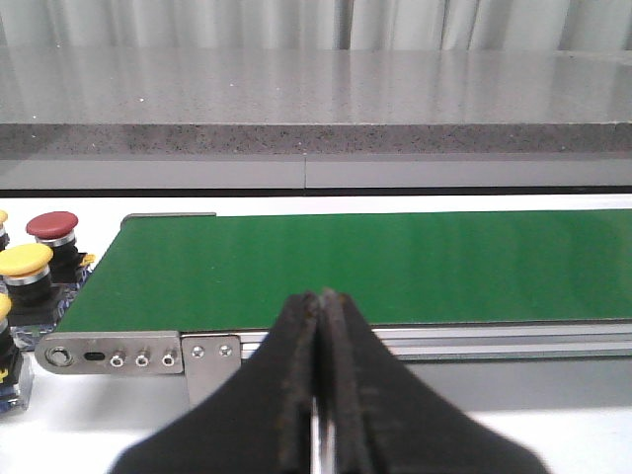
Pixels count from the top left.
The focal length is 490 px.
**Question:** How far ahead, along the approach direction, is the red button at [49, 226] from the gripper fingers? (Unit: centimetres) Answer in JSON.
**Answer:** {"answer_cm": 26.8}

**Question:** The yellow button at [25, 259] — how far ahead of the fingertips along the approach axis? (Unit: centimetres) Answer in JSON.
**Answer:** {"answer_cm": 21.8}

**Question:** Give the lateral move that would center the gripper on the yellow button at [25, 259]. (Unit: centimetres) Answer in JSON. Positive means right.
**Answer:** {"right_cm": -20.1}

